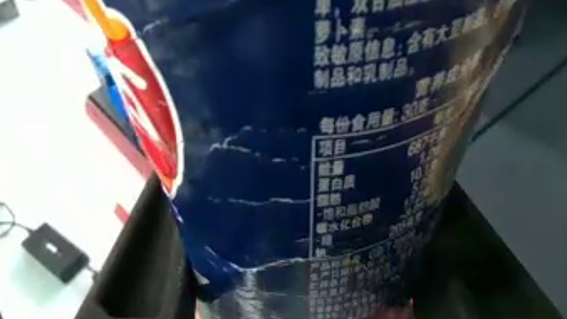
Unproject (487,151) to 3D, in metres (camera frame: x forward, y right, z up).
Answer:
(0.385, 0.141, 0.005)

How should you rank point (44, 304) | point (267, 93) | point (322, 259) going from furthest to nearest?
point (44, 304), point (322, 259), point (267, 93)

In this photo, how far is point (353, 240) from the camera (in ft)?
0.250

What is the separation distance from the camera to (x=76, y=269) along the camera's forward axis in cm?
139.1

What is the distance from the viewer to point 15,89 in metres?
1.902

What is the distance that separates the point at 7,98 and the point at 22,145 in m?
0.266

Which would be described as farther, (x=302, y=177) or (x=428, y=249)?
(x=428, y=249)

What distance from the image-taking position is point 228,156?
0.064 metres

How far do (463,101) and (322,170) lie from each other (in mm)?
19

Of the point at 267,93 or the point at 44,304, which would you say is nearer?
the point at 267,93

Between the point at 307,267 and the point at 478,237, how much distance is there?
3.8 centimetres

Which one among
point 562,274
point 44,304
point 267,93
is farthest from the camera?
point 44,304

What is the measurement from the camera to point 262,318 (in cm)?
9.1

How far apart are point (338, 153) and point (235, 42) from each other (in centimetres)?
1.8

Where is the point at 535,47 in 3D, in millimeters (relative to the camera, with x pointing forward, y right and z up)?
(441, 199, 89)

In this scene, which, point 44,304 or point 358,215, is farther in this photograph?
point 44,304

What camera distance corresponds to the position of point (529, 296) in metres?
0.087

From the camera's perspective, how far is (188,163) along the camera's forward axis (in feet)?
0.222

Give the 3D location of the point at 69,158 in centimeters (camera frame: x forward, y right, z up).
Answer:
(164.6, -66.2, 0.4)

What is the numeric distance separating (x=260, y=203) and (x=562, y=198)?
0.335 metres

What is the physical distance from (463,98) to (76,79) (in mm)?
1979

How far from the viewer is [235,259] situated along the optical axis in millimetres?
80

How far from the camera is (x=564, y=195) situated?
0.353 metres
